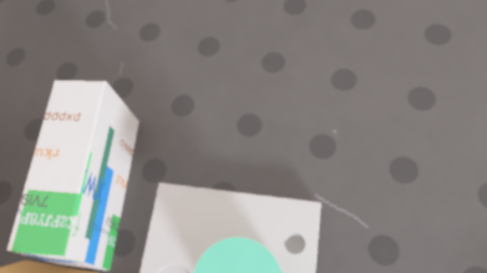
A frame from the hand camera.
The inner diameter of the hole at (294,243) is 1.0 cm.
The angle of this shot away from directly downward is 22 deg.
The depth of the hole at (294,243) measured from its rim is 0.6 cm.
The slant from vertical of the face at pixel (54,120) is 90 deg.
